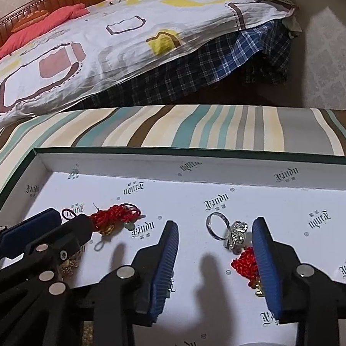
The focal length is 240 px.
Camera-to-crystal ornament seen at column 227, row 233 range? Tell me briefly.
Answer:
Estimated at 154 mm.
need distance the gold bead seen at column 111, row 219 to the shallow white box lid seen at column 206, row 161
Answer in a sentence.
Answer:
It comes to 84 mm.
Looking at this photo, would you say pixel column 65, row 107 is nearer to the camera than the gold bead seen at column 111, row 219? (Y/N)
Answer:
N.
